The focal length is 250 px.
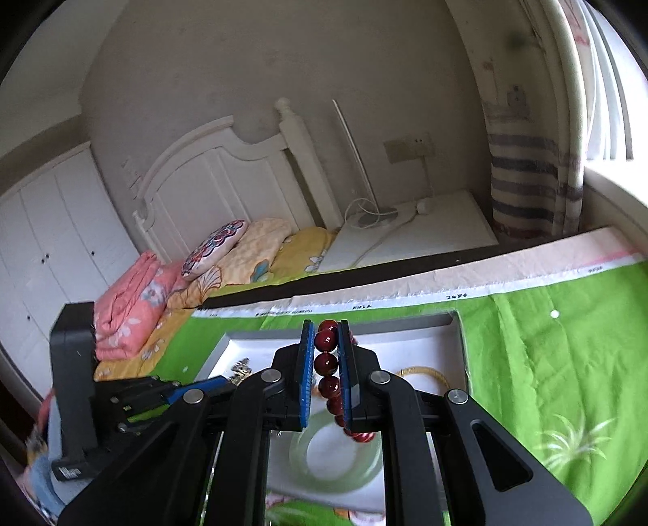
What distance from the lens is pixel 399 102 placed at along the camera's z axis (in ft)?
2.32

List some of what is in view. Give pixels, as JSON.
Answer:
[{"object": "dark red bead bracelet", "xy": [327, 364]}]

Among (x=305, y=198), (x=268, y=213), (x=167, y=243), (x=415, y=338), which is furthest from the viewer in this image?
(x=167, y=243)

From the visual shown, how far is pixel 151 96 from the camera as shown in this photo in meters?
0.91

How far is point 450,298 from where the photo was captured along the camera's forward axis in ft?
0.82

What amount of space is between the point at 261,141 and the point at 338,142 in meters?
0.34

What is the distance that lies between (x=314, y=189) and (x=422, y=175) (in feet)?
1.40

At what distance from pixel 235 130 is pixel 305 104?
35.3 cm

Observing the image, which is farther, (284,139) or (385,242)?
(284,139)

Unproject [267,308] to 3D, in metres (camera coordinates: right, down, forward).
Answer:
(-0.092, 0.066, 0.385)

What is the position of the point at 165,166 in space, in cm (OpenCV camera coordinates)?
(-90.3, -57.0, 111.0)

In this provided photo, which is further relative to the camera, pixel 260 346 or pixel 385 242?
pixel 385 242

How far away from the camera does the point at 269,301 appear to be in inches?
15.90

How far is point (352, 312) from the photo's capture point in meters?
0.30

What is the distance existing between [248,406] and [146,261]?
1.34m

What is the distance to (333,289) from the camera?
1.177 ft

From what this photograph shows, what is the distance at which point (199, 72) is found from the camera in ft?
2.60

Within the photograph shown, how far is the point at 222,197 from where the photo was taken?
1132 mm
